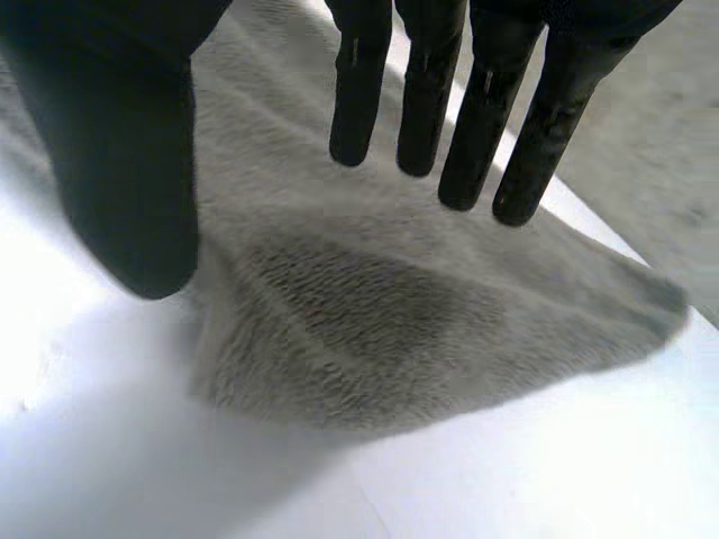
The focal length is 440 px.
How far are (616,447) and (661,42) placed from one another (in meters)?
0.461

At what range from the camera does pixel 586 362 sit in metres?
0.366

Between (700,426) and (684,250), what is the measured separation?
23.1 cm

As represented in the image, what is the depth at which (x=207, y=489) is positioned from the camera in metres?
0.224

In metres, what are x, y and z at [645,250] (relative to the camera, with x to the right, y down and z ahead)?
(0.361, -0.019, 0.547)

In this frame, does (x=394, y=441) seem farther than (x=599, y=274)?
No

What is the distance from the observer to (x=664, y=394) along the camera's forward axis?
1.265ft

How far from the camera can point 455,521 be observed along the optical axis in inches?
10.12

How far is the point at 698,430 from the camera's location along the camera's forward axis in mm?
374

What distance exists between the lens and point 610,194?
1.852 feet

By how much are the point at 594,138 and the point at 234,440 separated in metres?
0.561

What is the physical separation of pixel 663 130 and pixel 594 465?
0.413 metres

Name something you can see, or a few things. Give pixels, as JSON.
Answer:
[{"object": "towel", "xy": [371, 326]}]

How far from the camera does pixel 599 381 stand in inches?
14.25

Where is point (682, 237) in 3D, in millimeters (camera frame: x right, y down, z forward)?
(388, -34, 521)

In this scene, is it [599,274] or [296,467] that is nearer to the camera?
[296,467]

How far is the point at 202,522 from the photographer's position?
0.214 meters

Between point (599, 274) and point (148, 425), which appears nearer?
point (148, 425)
